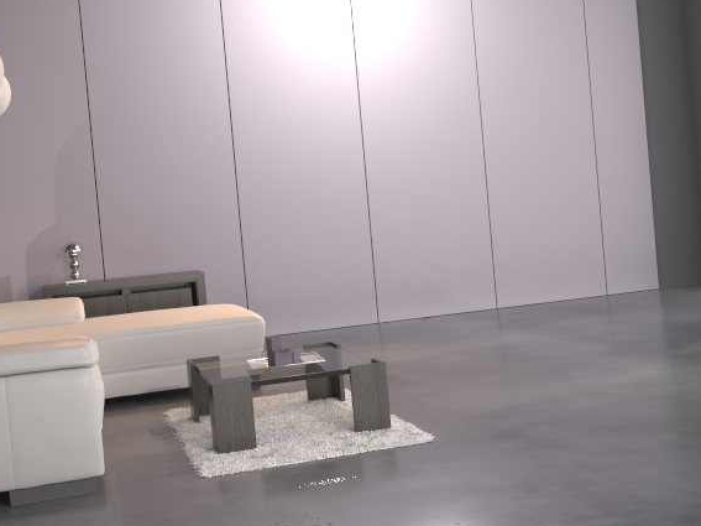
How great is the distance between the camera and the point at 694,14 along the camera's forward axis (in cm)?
906

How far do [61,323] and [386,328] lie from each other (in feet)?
8.82

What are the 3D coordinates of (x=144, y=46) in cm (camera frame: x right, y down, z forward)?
(-149, -157, 806)

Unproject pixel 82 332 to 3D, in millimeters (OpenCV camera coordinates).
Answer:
(-1356, 349, 5710)

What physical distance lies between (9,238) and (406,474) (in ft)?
16.2

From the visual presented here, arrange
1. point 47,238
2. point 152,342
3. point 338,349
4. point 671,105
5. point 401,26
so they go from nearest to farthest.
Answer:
point 338,349 → point 152,342 → point 47,238 → point 401,26 → point 671,105

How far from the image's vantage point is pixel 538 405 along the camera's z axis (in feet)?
15.4

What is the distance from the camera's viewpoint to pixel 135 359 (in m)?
5.72

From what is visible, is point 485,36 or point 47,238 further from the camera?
point 485,36

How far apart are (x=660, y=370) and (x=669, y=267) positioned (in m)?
4.18

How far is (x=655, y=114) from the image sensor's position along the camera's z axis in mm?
9146

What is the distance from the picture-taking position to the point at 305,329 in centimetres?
842

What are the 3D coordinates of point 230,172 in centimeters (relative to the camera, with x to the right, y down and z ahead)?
(-89, -67, 824)

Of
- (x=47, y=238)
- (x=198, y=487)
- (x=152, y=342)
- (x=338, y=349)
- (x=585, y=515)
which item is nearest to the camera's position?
(x=585, y=515)

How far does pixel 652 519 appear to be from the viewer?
117 inches

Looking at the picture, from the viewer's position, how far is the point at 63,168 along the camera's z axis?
7.95 m

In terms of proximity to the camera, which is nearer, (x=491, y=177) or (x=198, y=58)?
(x=198, y=58)

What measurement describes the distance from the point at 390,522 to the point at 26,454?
1374 millimetres

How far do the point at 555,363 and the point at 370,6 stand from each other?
12.5 ft

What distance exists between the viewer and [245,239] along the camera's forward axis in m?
8.28

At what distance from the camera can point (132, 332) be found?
5.71m

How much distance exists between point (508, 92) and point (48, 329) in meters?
4.40

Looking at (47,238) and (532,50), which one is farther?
(532,50)
